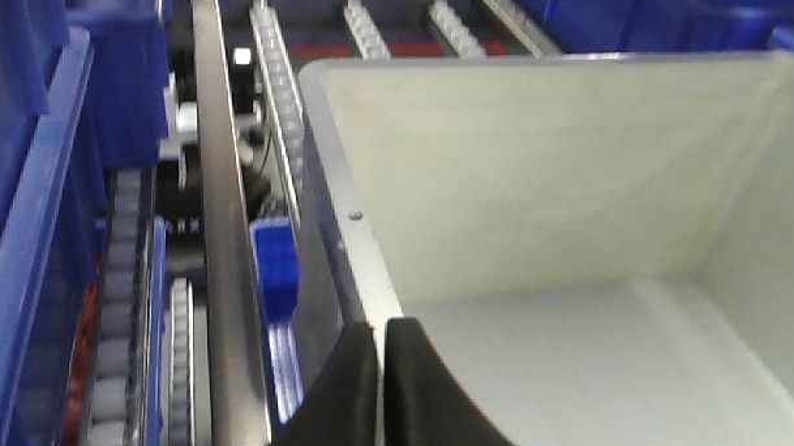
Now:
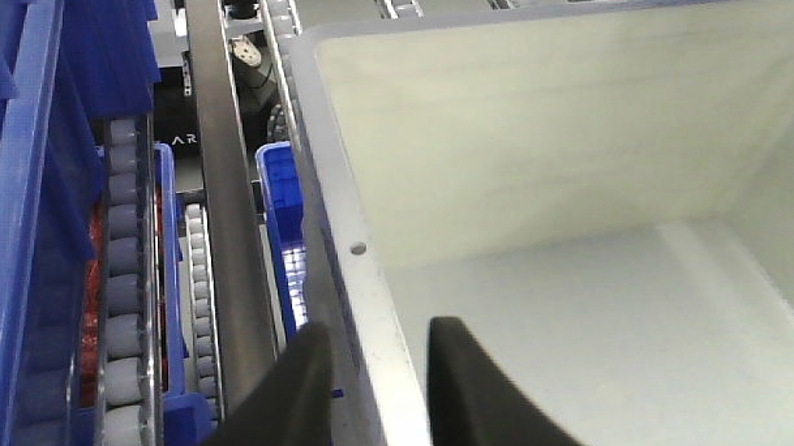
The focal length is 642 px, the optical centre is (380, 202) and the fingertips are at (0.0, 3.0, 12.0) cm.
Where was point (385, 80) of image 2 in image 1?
[380, 110]
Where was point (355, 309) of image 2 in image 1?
[352, 259]
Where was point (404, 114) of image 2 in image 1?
[396, 145]
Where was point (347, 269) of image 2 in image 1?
[346, 230]
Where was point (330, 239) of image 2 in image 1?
[330, 220]
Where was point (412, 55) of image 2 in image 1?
[405, 90]
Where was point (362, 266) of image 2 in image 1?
[359, 228]
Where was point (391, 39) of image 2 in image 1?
[388, 74]
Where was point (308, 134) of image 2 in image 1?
[313, 133]
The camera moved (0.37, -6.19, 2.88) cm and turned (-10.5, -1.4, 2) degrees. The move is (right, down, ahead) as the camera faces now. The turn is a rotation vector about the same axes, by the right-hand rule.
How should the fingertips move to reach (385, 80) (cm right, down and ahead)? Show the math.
Match in image 1: (380, 110)
Lens distortion: small
Without the rotation = (380, 110) rotated by (10.5, 1.4, -2) degrees = (391, -15)
Parallax in y = -15 - 80 = -95 px
Pixels from centre = -15 - 202 = -217 px
Depth = (focal length * move down - pixels from centre * move ahead) / parallax = (642 * (-6.19) - (-217) * 2.88) / (-95) = (-3973.98 - (-624.96)) / (-95) = -3349.02 / (-95) = 35.3 cm
Right of the camera = (x - centre x) * depth / focal length = (385 - 380) * 35.3 / 642 = 0.3 cm
Down from the camera = (y - centre y) * depth / focal length = (80 - 202) * 35.3 / 642 = -6.7 cm
From the fingertips = (right, down, depth) - fingertips = (0.3, -6.7, 35.3) - (0.0, 3.0, 12.0) = (0.3, -9.7, 23.3) cm
Between the fingers? no
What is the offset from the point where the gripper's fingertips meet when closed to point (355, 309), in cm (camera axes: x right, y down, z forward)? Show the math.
Match in image 1: (352, 259)
Lens distortion: small
Without the rotation = (352, 259) rotated by (10.5, 1.4, -2) degrees = (368, 142)
Parallax in y = 142 - 309 = -167 px
Pixels from centre = 142 - 202 = -60 px
Depth = (focal length * move down - pixels from centre * move ahead) / parallax = (642 * (-6.19) - (-60) * 2.88) / (-167) = (-3973.98 - (-172.8)) / (-167) = -3801.18 / (-167) = 22.8 cm
Right of the camera = (x - centre x) * depth / focal length = (355 - 380) * 22.8 / 642 = -0.9 cm
Down from the camera = (y - centre y) * depth / focal length = (309 - 202) * 22.8 / 642 = 3.8 cm
From the fingertips = (right, down, depth) - fingertips = (-0.9, 3.8, 22.8) - (0.0, 3.0, 12.0) = (-0.9, 0.8, 10.8) cm
Between the fingers? no
